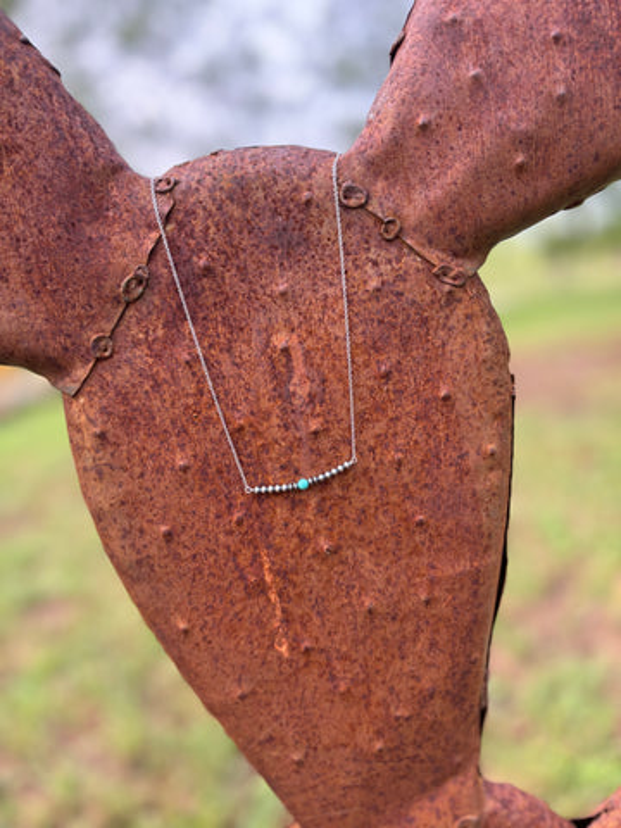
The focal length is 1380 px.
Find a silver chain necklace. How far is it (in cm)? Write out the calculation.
Position in the image: (209, 380)
Edge pixels: (154, 180), (302, 490)
Size in the image = √((302 − 154)² + (490 − 180)²) = 344 px
Actual size ≈ 15.5 cm
Depth = focal length × actual size / size in the image = 1380 × 15.5 / 344 = 62.2 cm
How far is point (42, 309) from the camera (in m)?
0.602
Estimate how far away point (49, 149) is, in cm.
59.3
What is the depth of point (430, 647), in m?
0.645
